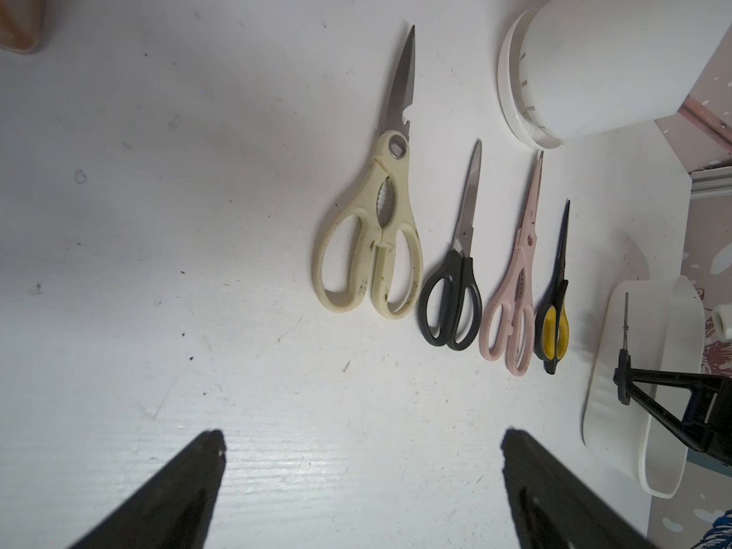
| distance camera to the surface at (x=416, y=175) | 24 cm |
| distance camera to the surface at (x=168, y=77) | 15 cm |
| distance camera to the surface at (x=99, y=44) | 14 cm |
| distance camera to the surface at (x=638, y=151) | 46 cm |
| distance camera to the surface at (x=435, y=341) | 24 cm |
| distance camera to the surface at (x=585, y=449) | 40 cm |
| measured depth of the surface at (x=87, y=241) | 14 cm |
